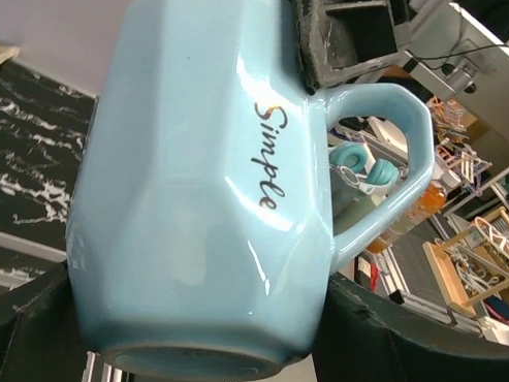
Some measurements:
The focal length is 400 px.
The real-world width of the light blue cup is close to 8 centimeters.
The light blue cup is at a depth of 9 centimeters.
